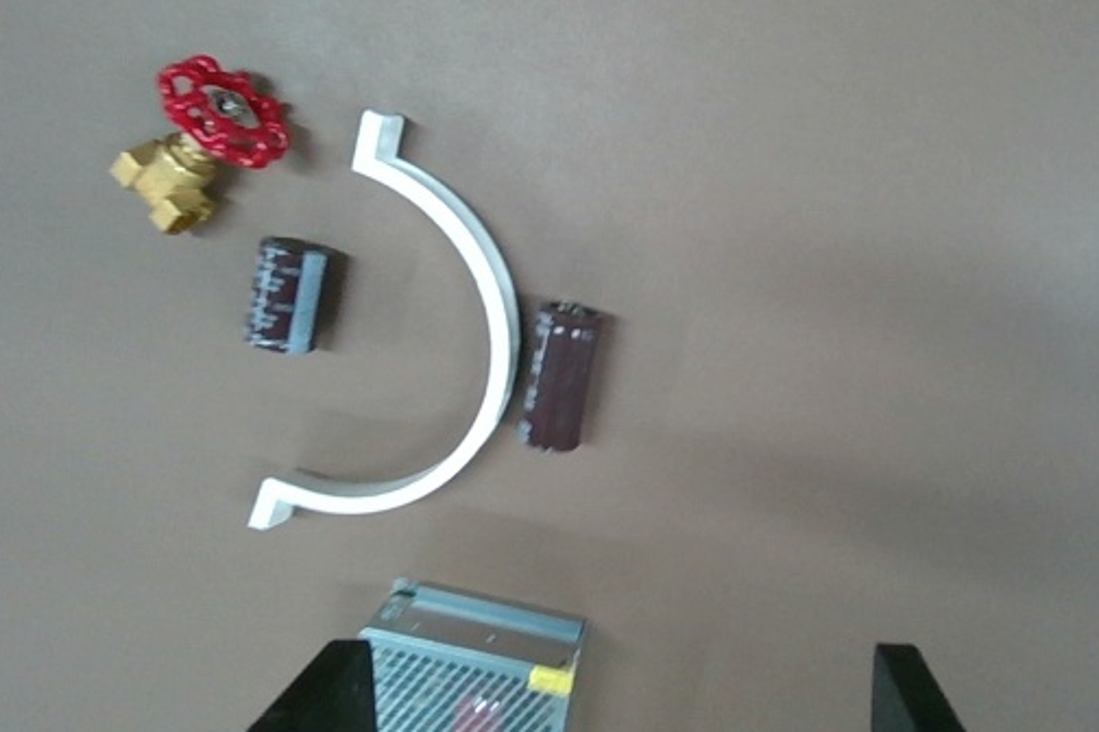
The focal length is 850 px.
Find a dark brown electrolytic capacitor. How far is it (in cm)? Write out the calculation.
Position in the image: (570, 327)
Edges: (544, 450), (572, 304)
Span in the image = √((572 - 544)² + (450 - 304)²) = 149 px
Actual span ≈ 6.4 cm
Depth = focal length · actual span / span in the image = 850 · 6.4 / 149 = 36.5 cm
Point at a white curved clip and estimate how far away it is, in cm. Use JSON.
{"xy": [380, 131], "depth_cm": 34.9}
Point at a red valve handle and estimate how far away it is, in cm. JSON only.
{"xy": [212, 103], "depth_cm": 33.3}
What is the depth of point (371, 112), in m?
0.345
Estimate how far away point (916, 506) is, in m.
0.392
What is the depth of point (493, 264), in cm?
37.3
